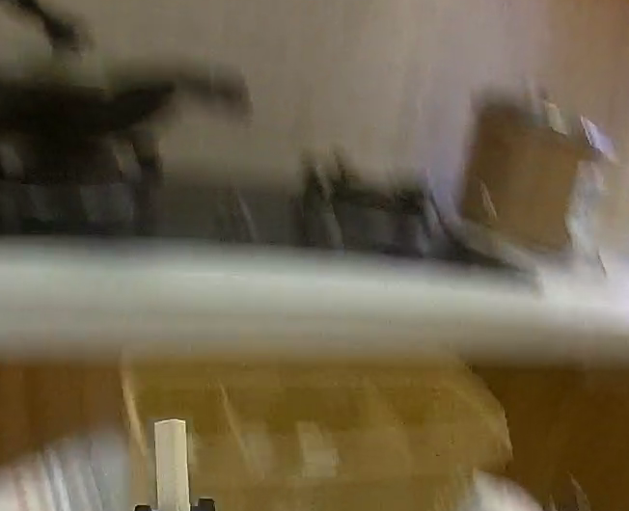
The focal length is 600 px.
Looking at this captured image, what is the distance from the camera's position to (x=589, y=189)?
92.8 centimetres

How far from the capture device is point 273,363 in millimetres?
276

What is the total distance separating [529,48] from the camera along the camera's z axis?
1240 millimetres

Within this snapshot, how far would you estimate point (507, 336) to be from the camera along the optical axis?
0.608 metres

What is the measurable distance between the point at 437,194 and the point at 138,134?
0.704 m

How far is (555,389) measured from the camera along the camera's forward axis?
715mm

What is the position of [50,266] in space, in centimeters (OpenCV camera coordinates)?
(-19.6, 0.4, 41.4)

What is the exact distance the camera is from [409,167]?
1210mm

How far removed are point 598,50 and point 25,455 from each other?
1502 mm

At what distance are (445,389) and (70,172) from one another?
49.9 cm

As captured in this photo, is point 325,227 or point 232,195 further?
point 232,195

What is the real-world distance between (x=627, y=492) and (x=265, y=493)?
1027 mm

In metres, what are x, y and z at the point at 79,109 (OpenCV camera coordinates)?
(-0.229, -0.157, 0.562)

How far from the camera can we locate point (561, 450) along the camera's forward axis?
789 millimetres

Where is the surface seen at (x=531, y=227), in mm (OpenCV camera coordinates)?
(367, -60, 959)

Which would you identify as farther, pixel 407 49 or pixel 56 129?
pixel 407 49

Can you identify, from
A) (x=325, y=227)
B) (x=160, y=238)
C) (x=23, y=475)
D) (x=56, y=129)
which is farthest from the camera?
(x=325, y=227)

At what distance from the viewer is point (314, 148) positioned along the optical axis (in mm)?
1108

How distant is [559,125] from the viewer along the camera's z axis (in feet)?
2.965

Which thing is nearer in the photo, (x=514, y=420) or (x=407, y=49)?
(x=514, y=420)

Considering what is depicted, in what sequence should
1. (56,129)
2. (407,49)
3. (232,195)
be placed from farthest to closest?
(407,49), (232,195), (56,129)

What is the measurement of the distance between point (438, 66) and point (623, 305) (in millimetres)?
617

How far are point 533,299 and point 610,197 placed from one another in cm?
96.7
